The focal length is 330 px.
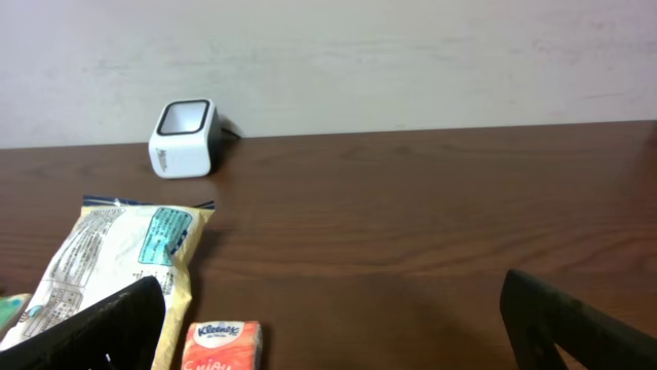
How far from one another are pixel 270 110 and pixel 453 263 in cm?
40.8

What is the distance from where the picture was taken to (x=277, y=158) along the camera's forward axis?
0.541 m

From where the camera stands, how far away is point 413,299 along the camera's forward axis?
0.949 feet

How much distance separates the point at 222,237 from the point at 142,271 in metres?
0.114

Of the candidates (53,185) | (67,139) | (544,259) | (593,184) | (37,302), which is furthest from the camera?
(67,139)

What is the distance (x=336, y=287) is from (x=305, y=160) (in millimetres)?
263

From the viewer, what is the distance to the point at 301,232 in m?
0.377

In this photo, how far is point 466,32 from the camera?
0.517 m

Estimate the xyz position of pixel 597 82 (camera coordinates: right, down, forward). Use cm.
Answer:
(45.4, -16.8, 54.9)

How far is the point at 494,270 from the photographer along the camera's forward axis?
0.311 m

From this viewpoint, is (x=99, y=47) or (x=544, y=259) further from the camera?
(x=99, y=47)

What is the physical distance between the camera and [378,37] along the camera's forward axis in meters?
0.526

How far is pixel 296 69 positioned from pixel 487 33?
1.009 feet

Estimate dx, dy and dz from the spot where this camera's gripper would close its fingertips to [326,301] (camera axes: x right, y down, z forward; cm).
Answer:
(0.1, 6.9, 19.8)

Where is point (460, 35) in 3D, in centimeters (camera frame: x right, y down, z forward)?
(21.2, -23.2, 51.9)

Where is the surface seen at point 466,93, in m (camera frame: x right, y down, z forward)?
(0.241, -0.154, 0.566)

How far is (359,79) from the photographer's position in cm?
56.0

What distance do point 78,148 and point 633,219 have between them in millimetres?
862

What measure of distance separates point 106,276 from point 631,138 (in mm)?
726

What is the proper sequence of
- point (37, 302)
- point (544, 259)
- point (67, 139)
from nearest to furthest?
point (37, 302)
point (544, 259)
point (67, 139)

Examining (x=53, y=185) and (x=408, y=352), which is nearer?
(x=408, y=352)

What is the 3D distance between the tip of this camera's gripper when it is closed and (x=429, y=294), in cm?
22.7

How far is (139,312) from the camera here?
0.266 feet

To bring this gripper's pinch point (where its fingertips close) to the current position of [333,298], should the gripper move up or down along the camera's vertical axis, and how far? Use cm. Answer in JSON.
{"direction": "down", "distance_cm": 6.7}

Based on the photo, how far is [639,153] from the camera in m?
0.481

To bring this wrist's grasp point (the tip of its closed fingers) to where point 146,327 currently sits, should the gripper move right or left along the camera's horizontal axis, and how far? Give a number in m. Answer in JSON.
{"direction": "left", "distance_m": 0.045}

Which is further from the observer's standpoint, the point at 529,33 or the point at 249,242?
the point at 529,33
